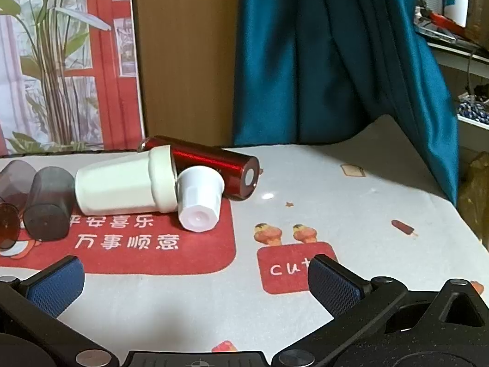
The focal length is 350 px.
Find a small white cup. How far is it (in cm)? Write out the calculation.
Pixel: (199, 198)
Opposite edges: (200, 166), (200, 232)
Apparent size = 232 − 166 = 66 px
Real size ≈ 8.7 cm
Depth = focal length × real size / apparent size = 350 × 8.7 / 66 = 46.1 cm
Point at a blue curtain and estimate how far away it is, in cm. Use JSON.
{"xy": [328, 15], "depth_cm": 47.6}
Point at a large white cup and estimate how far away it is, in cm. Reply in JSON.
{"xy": [127, 187], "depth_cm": 43.5}
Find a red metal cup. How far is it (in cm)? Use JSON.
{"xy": [212, 165], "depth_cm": 48.2}
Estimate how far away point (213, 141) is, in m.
0.751
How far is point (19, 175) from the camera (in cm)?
47.4
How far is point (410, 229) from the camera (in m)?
0.409
